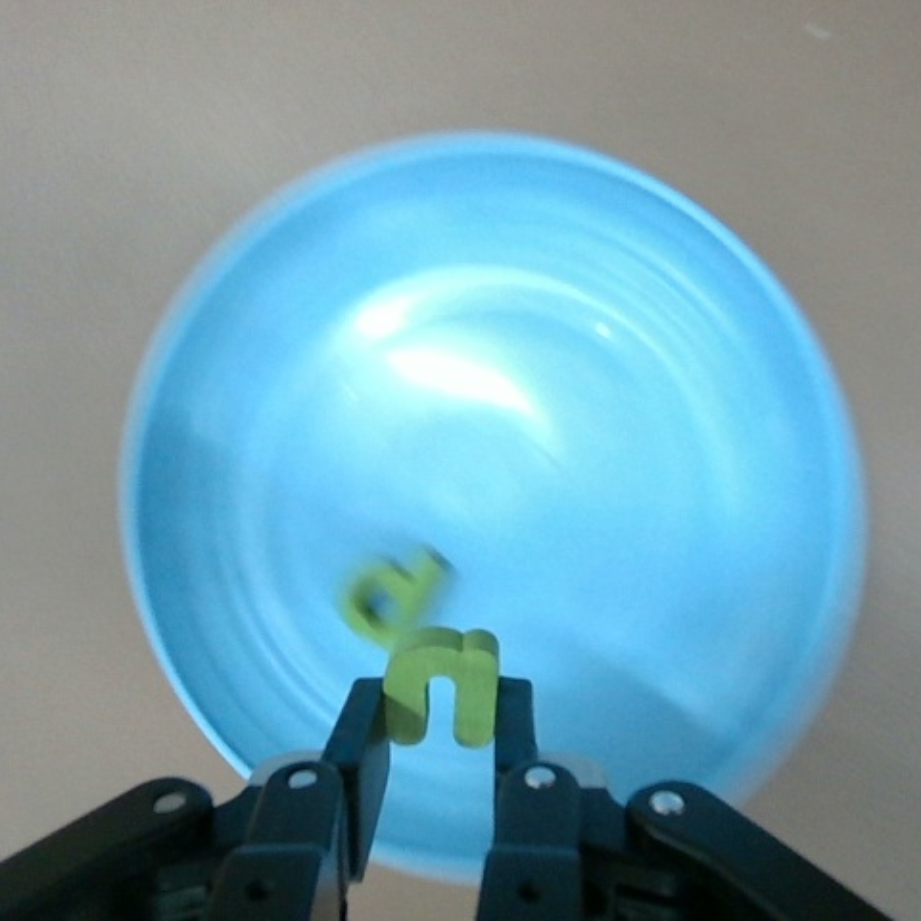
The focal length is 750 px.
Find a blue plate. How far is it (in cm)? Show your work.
Location: (486, 350)
Edges: (127, 439), (861, 484)
Span in the image = sqrt((861 - 127)^2 + (484 - 439)^2) = 735 px
Physical span: about 20.0 cm
Depth = focal length * physical span / span in the image = 750 * 20.0 / 735 = 20.4 cm
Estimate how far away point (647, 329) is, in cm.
20.7
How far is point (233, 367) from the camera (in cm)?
22.1
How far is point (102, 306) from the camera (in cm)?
24.1
